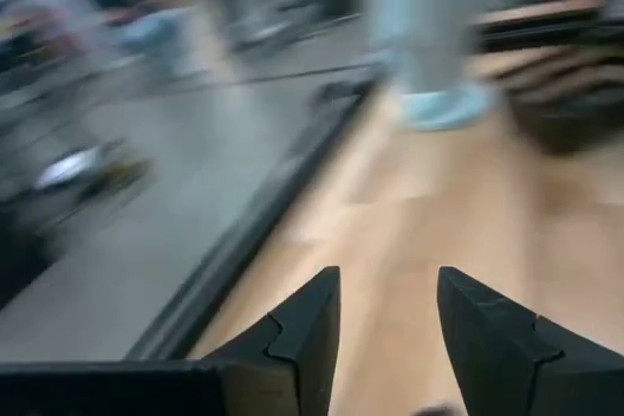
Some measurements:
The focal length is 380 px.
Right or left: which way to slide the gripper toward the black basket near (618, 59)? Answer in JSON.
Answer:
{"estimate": "right"}
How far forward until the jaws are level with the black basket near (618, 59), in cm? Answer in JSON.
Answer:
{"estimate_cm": 32.4}
